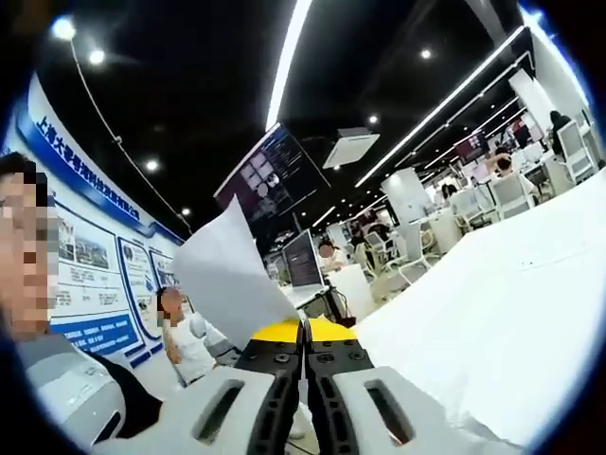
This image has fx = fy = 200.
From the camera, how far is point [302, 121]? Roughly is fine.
The depth is 280 cm.
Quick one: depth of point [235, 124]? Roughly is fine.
Point [235, 124] sits about 235 cm away.
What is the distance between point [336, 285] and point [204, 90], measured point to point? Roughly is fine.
Approximately 273 cm.
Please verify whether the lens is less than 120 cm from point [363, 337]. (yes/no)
Yes.
